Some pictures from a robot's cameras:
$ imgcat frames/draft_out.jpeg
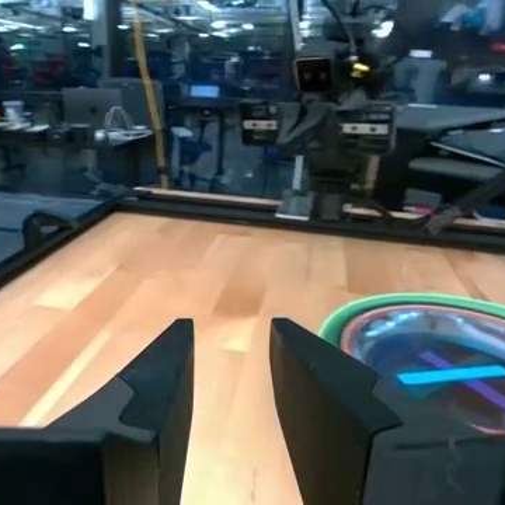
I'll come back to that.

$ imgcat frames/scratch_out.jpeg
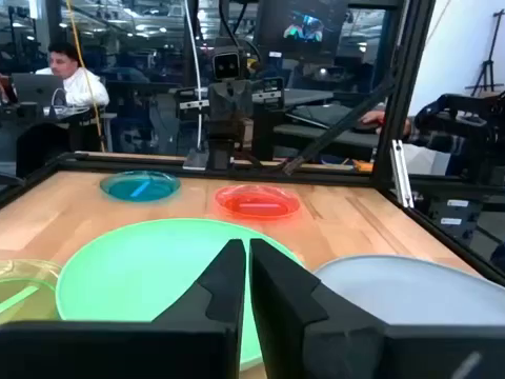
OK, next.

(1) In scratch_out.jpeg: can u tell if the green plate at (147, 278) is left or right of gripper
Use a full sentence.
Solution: To line up with the green plate at (147, 278), the gripper must shift left.
